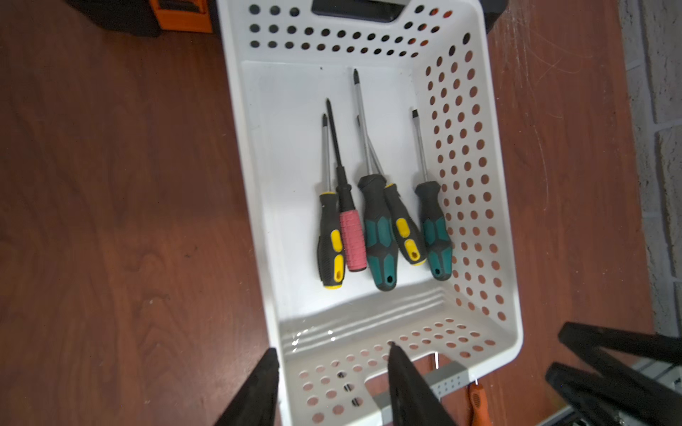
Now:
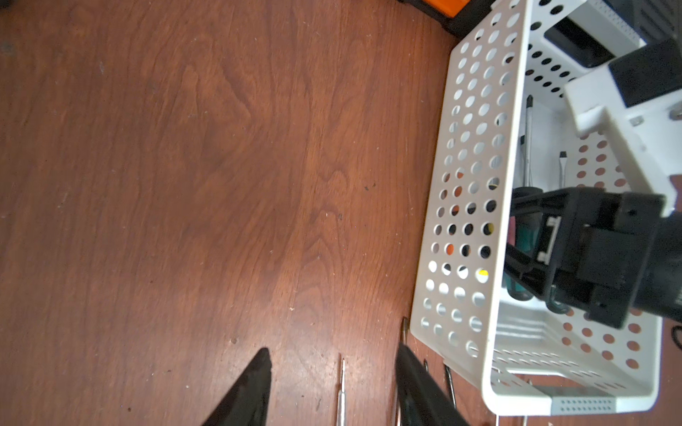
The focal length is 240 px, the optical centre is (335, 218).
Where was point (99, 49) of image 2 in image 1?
out of view
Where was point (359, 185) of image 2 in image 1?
[178, 257]
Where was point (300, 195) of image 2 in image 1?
[112, 298]
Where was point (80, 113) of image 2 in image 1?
out of view
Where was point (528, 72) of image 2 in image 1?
[335, 47]
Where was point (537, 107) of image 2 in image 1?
[372, 72]
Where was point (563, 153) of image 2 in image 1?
[415, 112]
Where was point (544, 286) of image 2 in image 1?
moved
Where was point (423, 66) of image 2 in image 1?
[211, 95]
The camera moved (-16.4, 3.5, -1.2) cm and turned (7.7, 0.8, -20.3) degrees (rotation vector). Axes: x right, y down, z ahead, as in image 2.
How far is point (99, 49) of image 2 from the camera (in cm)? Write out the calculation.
Same point in image 1: out of view, so can't triangulate
Depth by eye ≈ 15.4 cm
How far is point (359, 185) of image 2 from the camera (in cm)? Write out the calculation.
Same point in image 1: (178, 257)
Lens distortion: small
Corrected for the turn = (178, 257) rotated by (-7.7, -0.8, 20.3) degrees = (161, 231)
Disparity in x = 161 - 359 = -198 px
Pixels from centre = 161 - 335 = -174 px
Depth = (focal length * move right - pixels from centre * move ahead) / disparity = (240 * (-16.4) - (-174) * (-1.2)) / (-198) = (-3936 - 208.8) / (-198) = -4144.8 / (-198) = 20.9 cm
